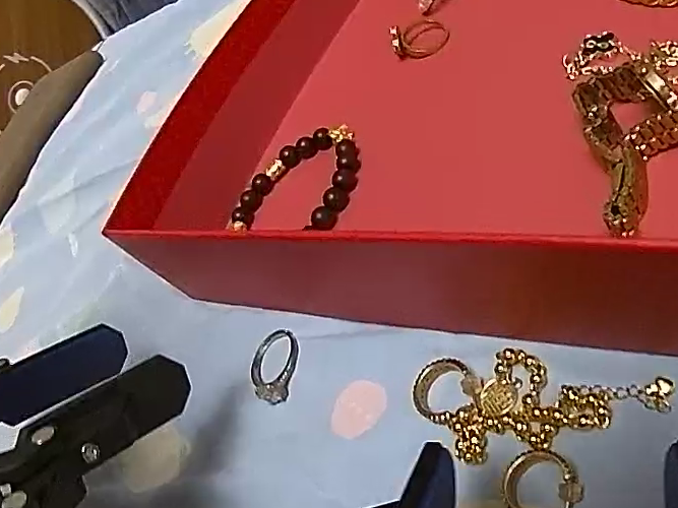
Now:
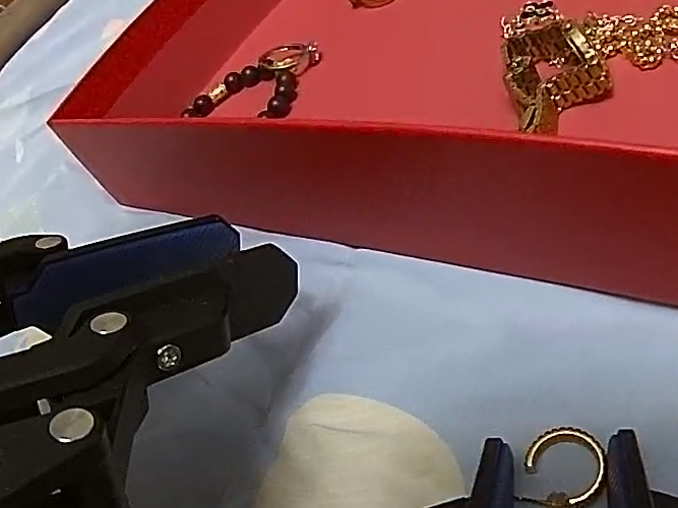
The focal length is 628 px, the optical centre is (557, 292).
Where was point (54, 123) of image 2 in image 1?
[106, 232]
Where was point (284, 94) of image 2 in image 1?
[347, 168]
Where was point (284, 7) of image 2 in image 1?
[326, 65]
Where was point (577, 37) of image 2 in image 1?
[655, 80]
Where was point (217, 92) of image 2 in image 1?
[274, 169]
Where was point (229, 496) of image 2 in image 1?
out of view
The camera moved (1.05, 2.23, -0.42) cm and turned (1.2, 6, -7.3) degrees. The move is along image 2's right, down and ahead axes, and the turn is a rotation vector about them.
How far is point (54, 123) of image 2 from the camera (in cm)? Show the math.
In image 1: (106, 232)
Lens distortion: too large to triangulate
Depth ~ 16.2 cm
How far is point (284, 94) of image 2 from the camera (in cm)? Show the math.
In image 1: (347, 168)
Lens distortion: too large to triangulate
Depth ~ 20.9 cm
